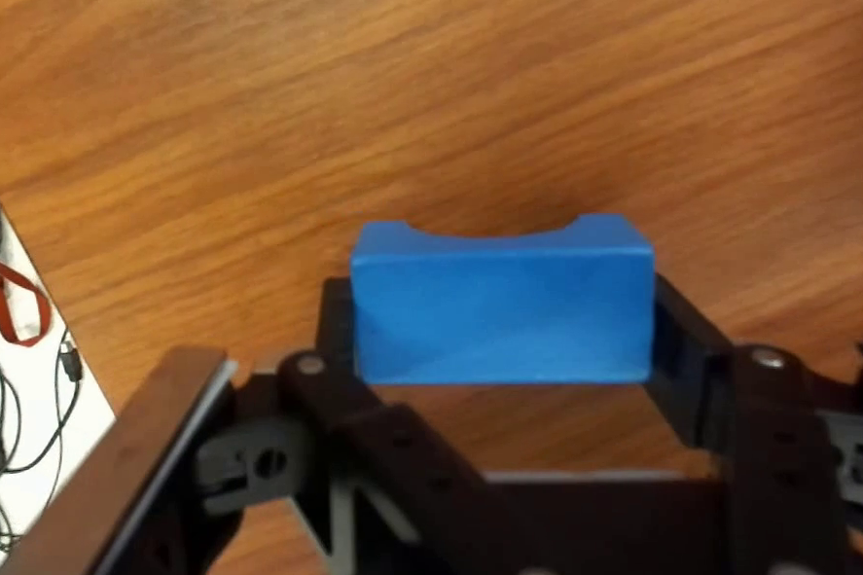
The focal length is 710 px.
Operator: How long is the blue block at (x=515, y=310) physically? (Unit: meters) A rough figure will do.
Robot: Estimated 0.06 meters.
